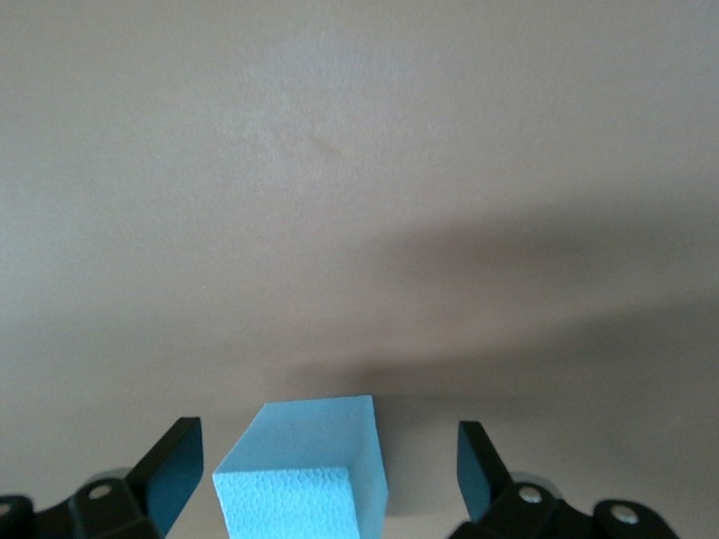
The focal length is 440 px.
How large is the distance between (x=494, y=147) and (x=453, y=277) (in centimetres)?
6.2

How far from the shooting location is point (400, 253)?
20.7 cm

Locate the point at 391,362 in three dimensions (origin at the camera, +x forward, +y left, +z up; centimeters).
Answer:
(21.9, -1.5, -4.6)

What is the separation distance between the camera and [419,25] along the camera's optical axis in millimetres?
187

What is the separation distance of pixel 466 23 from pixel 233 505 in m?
0.22

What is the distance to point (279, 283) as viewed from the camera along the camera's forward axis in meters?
0.22

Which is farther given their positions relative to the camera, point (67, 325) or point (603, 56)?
point (67, 325)

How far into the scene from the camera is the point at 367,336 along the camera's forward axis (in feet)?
0.71

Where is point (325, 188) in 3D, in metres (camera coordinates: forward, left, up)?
(0.207, 0.018, 0.040)

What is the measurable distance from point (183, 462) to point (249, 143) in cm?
14.2

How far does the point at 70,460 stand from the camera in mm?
260

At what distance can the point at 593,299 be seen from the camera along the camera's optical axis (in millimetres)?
198

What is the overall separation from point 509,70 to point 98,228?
8.50 inches

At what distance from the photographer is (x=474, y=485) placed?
125 mm

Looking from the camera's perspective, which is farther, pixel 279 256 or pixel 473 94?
pixel 279 256

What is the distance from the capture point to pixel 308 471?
0.16 metres

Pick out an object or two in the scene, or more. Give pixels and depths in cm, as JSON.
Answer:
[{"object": "blue block", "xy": [300, 477], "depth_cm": 15.8}]
